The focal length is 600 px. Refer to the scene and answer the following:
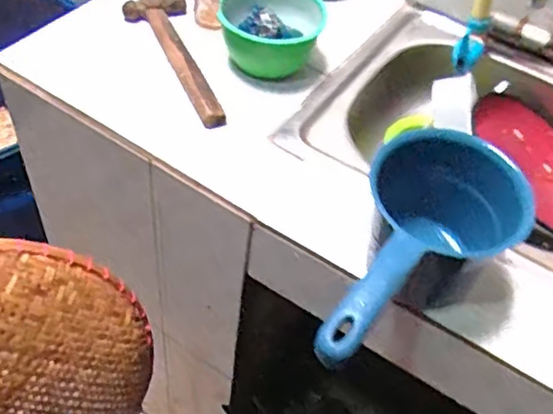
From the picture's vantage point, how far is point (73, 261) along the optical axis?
1.799 feet

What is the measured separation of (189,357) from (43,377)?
0.786 m

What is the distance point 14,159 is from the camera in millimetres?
996

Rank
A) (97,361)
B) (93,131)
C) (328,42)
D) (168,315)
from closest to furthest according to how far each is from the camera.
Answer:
(97,361) → (93,131) → (328,42) → (168,315)

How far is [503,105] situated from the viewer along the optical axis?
0.859 metres

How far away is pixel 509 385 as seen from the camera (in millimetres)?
605

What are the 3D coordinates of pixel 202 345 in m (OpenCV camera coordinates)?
(-0.118, 0.221, 0.974)

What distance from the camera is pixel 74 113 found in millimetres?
735

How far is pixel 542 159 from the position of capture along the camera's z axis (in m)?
0.849

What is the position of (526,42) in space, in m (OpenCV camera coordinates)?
(0.354, -0.233, 0.844)

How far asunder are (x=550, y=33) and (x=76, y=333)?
72.2 centimetres

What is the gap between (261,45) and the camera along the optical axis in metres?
0.754

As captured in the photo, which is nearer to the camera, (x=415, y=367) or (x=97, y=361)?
(x=97, y=361)

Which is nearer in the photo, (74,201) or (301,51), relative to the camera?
(301,51)

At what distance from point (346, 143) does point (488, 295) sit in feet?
0.870

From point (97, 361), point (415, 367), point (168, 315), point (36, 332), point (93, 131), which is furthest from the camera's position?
point (168, 315)

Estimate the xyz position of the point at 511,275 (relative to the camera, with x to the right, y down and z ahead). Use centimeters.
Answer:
(23.7, 6.9, 60.9)

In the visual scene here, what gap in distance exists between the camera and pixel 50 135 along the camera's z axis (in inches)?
30.11

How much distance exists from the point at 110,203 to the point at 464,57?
517 mm

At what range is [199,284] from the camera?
0.930 metres

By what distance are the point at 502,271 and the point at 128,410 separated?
419mm

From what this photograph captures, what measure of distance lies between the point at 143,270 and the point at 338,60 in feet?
1.413

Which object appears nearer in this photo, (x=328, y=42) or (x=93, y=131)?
(x=93, y=131)
